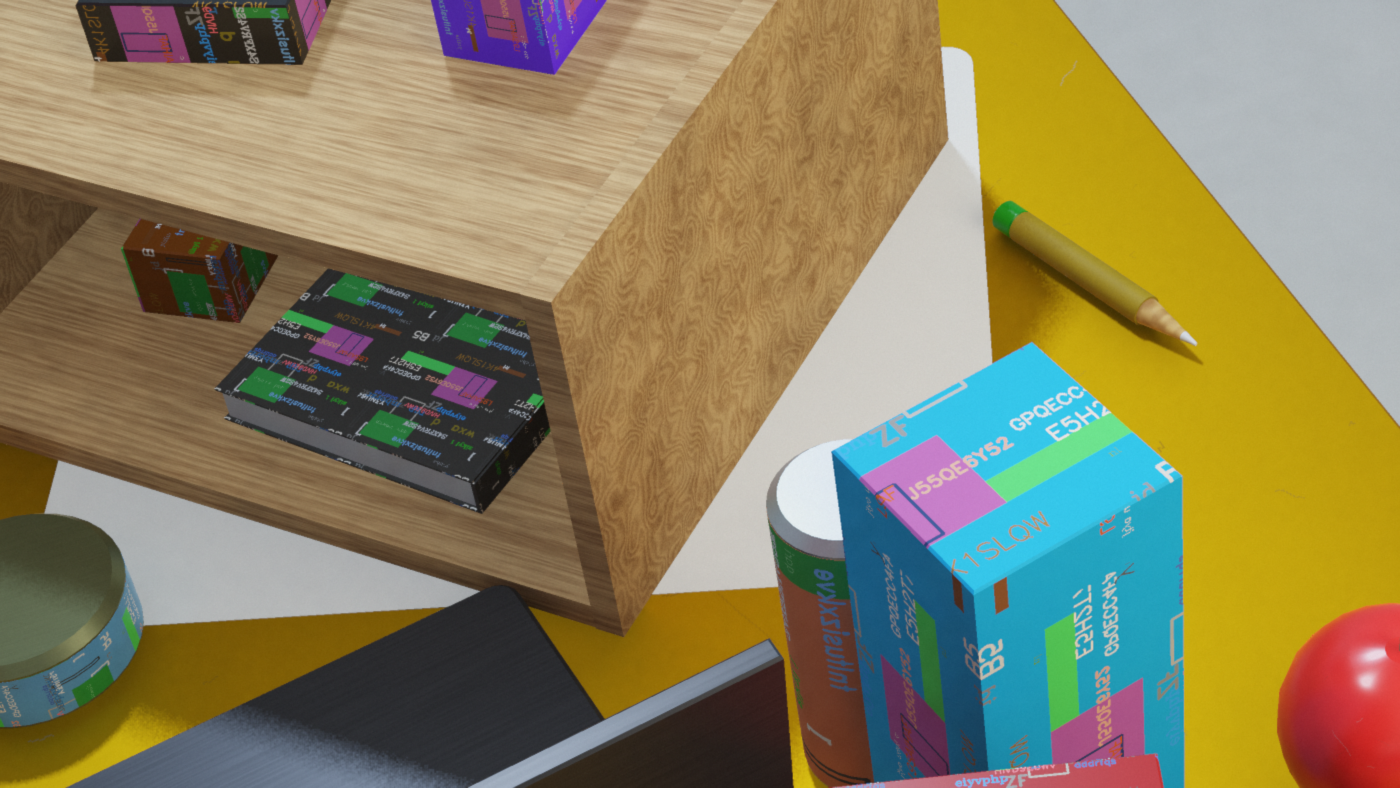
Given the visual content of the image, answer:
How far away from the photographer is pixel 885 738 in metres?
0.92

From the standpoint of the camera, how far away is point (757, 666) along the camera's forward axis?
0.76m

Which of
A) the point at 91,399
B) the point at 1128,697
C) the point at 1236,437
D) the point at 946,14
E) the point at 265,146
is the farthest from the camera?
the point at 946,14

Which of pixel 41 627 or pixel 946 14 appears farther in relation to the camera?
pixel 946 14

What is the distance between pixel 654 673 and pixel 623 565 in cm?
4.2

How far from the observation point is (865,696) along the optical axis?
921 mm

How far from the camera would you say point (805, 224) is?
1123 millimetres

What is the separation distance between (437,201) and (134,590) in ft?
0.70

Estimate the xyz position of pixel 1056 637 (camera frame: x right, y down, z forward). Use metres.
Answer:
(0.104, 0.071, 0.831)

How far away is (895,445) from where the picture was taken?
33.13 inches

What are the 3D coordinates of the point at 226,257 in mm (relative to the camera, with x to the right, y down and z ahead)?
(-197, -57, 1178)

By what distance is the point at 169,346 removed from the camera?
1.19m

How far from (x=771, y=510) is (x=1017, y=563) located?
0.440 ft

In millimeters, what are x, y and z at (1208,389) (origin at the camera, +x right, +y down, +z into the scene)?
(200, -2, 1117)

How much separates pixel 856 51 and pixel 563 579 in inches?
9.54

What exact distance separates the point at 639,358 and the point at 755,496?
0.370 ft

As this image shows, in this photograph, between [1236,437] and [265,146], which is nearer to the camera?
[265,146]

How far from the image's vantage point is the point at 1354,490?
3.510ft

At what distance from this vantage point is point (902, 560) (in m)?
0.83

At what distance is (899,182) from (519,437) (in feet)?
0.69

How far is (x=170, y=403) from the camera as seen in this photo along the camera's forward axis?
1.17m

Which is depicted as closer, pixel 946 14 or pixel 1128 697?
pixel 1128 697

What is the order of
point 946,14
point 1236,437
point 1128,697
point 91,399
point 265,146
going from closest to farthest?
point 1128,697, point 265,146, point 1236,437, point 91,399, point 946,14
